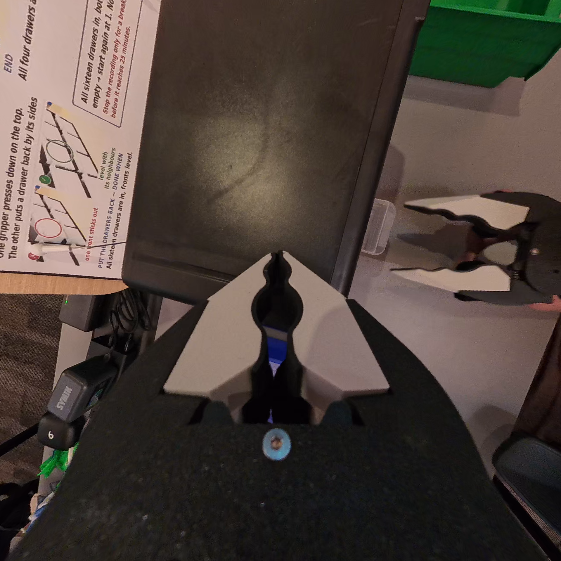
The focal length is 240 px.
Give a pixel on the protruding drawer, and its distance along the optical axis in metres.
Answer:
[376, 230], 0.348 metres

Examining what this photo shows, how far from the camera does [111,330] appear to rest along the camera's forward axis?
419 millimetres

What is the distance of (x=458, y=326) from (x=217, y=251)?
1.203 ft

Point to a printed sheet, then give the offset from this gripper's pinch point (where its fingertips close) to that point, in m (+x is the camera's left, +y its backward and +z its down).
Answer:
(60, 136), offset (0.178, -0.038, -0.102)

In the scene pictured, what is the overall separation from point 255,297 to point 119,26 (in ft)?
0.898

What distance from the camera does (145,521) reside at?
40 mm

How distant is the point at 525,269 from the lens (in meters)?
0.216

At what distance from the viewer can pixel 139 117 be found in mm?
225

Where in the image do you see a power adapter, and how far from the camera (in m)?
(76,397), 0.338 m

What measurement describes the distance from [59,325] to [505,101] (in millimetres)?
1704

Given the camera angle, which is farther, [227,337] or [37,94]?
[37,94]

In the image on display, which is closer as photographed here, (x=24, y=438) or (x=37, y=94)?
(x=37, y=94)

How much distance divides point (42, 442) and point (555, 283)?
2.468 ft

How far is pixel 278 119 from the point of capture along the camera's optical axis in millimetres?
147

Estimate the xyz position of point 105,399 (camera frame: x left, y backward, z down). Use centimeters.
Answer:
(4.6, -6.2, 3.1)

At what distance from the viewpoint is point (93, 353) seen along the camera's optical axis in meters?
0.399

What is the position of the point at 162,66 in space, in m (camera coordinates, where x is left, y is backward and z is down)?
(0.077, -0.154, -0.140)

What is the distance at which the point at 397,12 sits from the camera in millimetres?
133

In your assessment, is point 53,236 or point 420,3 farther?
point 53,236

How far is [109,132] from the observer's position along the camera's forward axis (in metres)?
0.212
